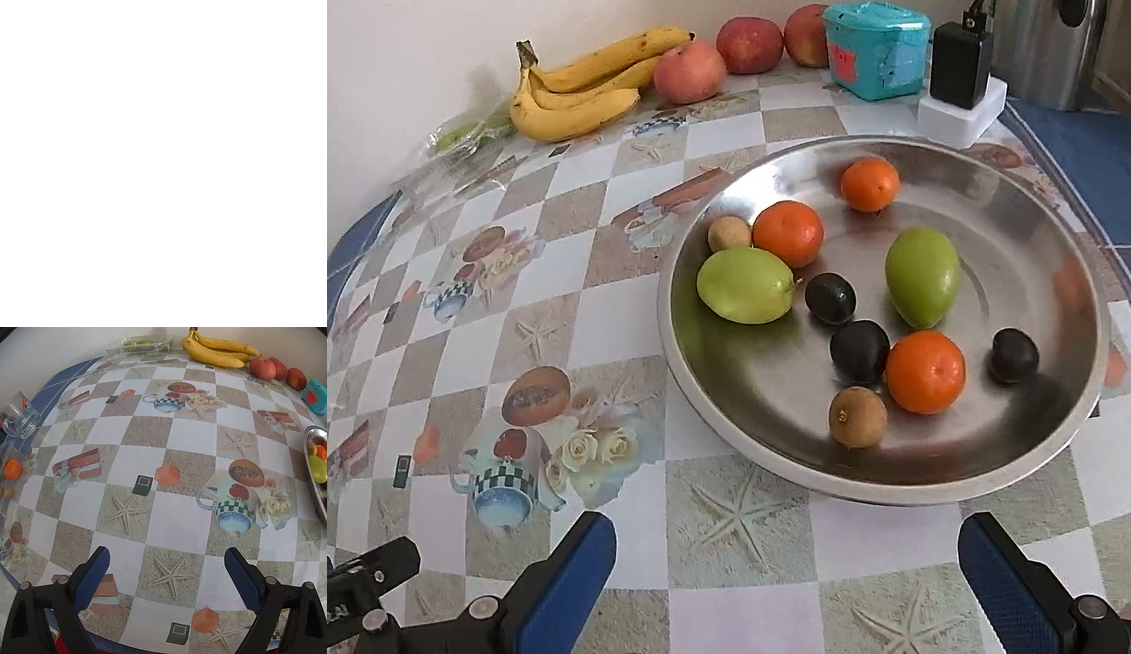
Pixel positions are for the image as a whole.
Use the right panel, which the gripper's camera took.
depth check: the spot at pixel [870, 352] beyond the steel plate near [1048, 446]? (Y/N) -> Y
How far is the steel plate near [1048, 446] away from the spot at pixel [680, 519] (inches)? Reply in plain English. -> The distance separating the steel plate near [1048, 446] and the spot at pixel [680, 519] is roughly 6 inches.
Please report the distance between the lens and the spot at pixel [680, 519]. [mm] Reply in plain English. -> From where the picture was taken, the spot at pixel [680, 519] is about 181 millimeters away.
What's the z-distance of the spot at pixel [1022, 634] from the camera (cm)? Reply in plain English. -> The camera is separated from the spot at pixel [1022, 634] by 5 centimeters.
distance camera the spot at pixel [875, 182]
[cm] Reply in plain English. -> The spot at pixel [875, 182] is at a depth of 24 centimeters.
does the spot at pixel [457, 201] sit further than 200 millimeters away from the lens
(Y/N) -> Y
